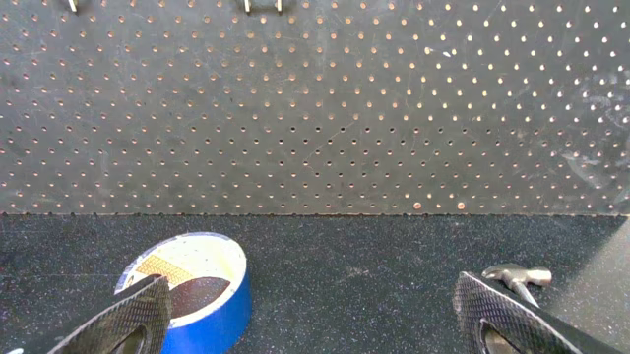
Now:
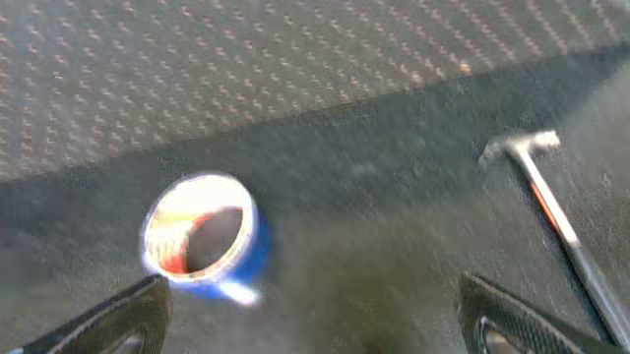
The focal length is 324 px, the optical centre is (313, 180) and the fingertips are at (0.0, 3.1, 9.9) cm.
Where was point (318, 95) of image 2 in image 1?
[327, 201]
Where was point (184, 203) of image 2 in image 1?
[178, 256]
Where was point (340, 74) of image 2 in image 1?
[350, 186]
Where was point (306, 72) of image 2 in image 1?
[322, 178]
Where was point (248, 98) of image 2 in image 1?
[265, 190]
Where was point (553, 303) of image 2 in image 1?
out of view
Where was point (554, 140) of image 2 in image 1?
[548, 275]
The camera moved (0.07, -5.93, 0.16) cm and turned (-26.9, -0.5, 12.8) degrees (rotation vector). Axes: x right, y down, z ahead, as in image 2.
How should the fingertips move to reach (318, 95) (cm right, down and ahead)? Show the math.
Match in image 1: (327, 201)
Lens distortion: small
With the camera's turn undone = (327, 201) rotated by (26.9, 0.5, -12.8) degrees = (318, 38)
Shift in y = 38 − 95 = -57 px
Pixels from centre = 38 − 180 = -142 px
Depth = (focal length × move down − pixels from centre × move ahead) / shift = (324 × (-5.93) − (-142) × 0.16) / (-57) = (-1921.32 − (-22.72)) / (-57) = -1898.6 / (-57) = 33.3 cm
Right of the camera = (x − centre x) × depth / focal length = (318 − 313) × 33.3 / 324 = 0.5 cm
Down from the camera = (y − centre y) × depth / focal length = (95 − 180) × 33.3 / 324 = -8.7 cm
Offset = (right, down, depth) − fingertips = (0.5, -8.7, 33.3) − (0.0, 3.1, 9.9) = (0.5, -11.8, 23.4) cm
If I closed now, would that point be between the fingertips? no
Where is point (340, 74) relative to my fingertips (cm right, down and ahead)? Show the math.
Match in image 1: (350, 186)
Lens distortion: small
With the camera's turn undone = (350, 186) rotated by (26.9, 0.5, -12.8) degrees = (339, 14)
Shift in y = 14 − 74 = -60 px
Pixels from centre = 14 − 180 = -166 px
Depth = (focal length × move down − pixels from centre × move ahead) / shift = (324 × (-5.93) − (-166) × 0.16) / (-60) = (-1921.32 − (-26.56)) / (-60) = -1894.76 / (-60) = 31.6 cm
Right of the camera = (x − centre x) × depth / focal length = (340 − 313) × 31.6 / 324 = 2.6 cm
Down from the camera = (y − centre y) × depth / focal length = (74 − 180) × 31.6 / 324 = -10.3 cm
Offset = (right, down, depth) − fingertips = (2.6, -10.3, 31.6) − (0.0, 3.1, 9.9) = (2.6, -13.4, 21.7) cm
If I closed now, would that point be between the fingertips? no
